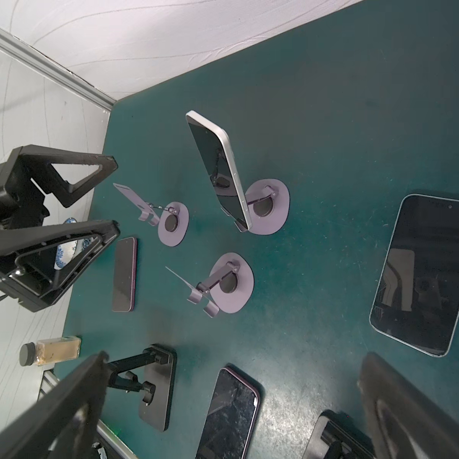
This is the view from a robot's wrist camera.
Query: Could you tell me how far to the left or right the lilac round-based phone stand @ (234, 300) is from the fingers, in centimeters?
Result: 0.6 right
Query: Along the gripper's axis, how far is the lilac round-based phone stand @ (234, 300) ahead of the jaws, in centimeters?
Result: 24.8
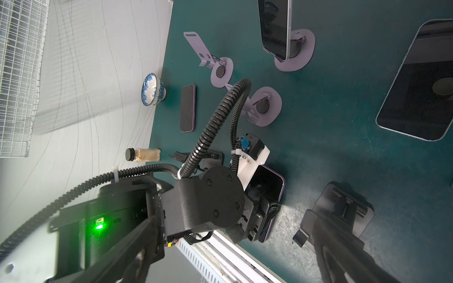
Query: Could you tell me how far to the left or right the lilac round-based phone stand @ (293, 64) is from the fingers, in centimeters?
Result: 12.7 right
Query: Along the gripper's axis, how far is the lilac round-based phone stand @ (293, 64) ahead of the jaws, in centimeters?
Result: 30.7
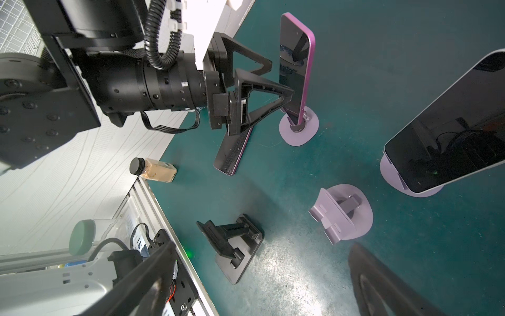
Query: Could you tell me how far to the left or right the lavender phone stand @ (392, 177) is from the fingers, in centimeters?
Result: 21.5 right
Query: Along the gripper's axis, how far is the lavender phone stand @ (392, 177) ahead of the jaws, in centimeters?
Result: 18.1
